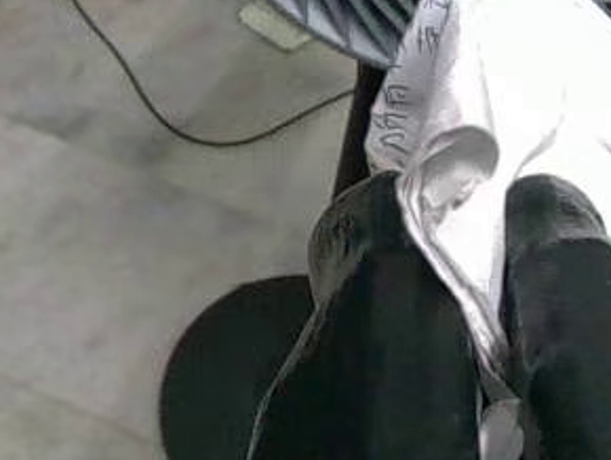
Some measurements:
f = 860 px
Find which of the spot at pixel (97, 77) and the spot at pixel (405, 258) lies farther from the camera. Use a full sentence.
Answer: Out of the spot at pixel (97, 77) and the spot at pixel (405, 258), the one further from the camera is the spot at pixel (97, 77).
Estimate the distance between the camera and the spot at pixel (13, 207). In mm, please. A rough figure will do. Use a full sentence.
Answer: The distance between the lens and the spot at pixel (13, 207) is 981 millimeters.
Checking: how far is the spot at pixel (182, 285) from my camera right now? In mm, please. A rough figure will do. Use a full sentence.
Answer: The spot at pixel (182, 285) sits 947 millimeters from the camera.
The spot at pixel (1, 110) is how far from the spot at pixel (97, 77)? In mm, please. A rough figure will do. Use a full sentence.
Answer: The spot at pixel (1, 110) lies at a distance from the spot at pixel (97, 77) of about 127 millimeters.
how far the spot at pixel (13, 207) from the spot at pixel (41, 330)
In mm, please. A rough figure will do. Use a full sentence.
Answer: The vector from the spot at pixel (13, 207) to the spot at pixel (41, 330) has a length of 159 millimeters.
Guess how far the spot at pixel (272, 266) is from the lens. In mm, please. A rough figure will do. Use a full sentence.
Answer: The distance between the lens and the spot at pixel (272, 266) is 973 millimeters.
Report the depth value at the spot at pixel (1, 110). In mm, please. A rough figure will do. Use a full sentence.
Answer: The picture puts the spot at pixel (1, 110) at a depth of 1058 millimeters.
